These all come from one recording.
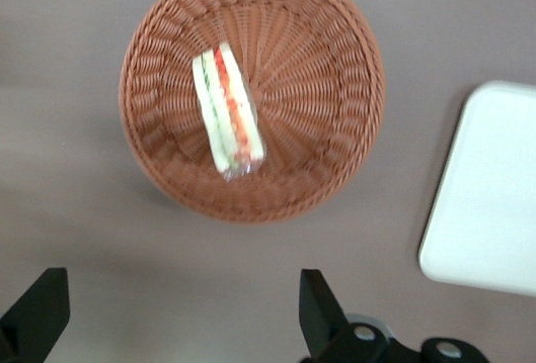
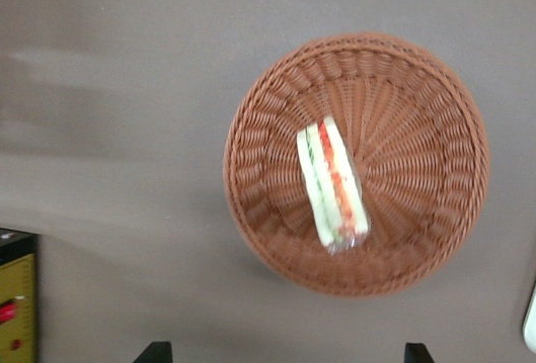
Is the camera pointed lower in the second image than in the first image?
No
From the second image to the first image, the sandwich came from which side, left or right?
Right
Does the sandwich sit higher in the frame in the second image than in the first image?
No
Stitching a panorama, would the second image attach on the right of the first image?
No
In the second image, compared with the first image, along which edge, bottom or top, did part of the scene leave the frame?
Bottom
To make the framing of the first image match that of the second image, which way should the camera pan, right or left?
Left
